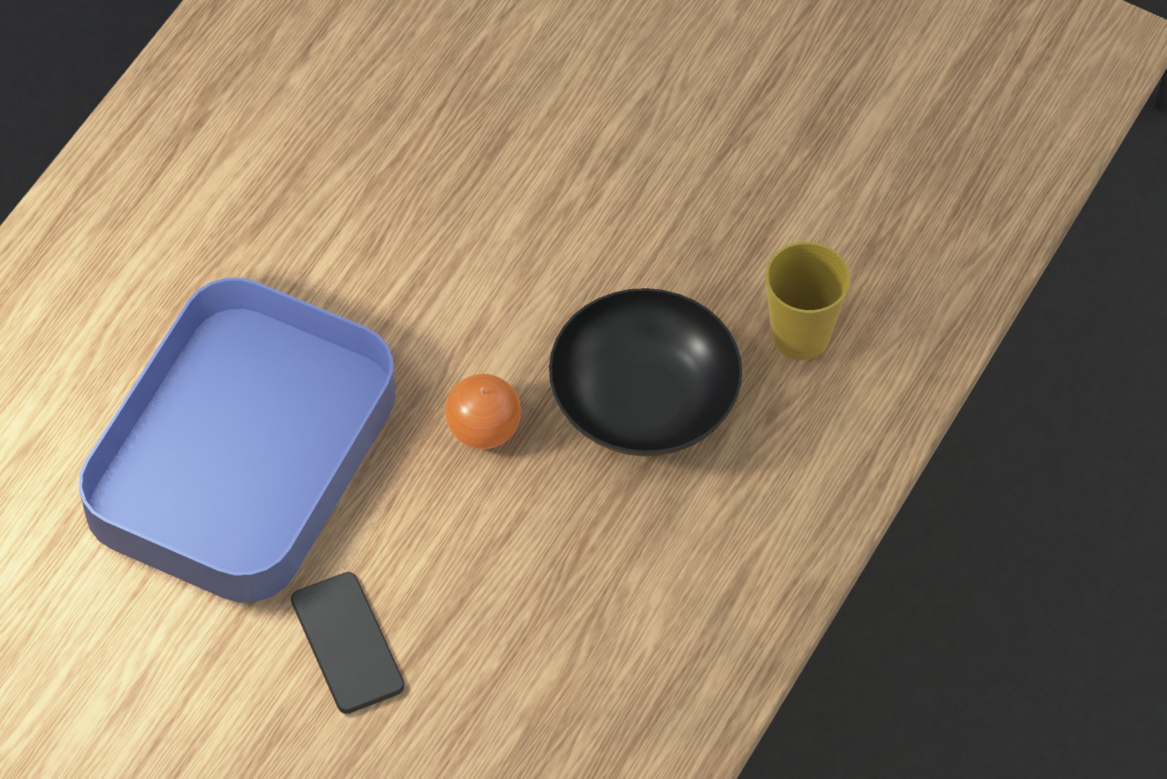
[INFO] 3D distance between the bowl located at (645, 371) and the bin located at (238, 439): 1.4 ft
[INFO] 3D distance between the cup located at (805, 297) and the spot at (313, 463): 1.8 ft
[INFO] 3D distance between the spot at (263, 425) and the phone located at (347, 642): 0.9 ft
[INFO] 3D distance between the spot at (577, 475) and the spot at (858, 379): 1.0 ft
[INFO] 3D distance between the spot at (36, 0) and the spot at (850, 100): 4.7 ft
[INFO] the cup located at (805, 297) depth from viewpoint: 11.4 ft
